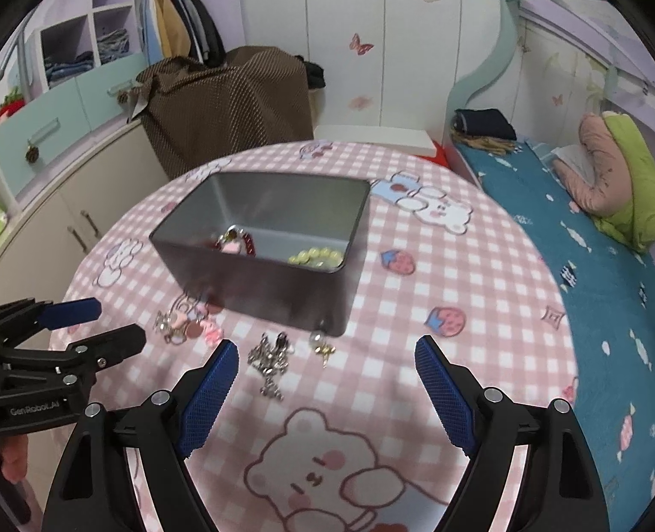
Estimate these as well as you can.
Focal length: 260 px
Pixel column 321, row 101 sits 1.304 m from the camera.
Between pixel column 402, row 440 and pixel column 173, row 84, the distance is 1.065 m.
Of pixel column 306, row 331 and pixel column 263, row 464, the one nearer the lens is pixel column 263, row 464.
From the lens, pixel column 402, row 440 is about 0.127 m away.
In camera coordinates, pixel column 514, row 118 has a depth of 1.098 m.
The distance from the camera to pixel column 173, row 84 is 0.638 m.
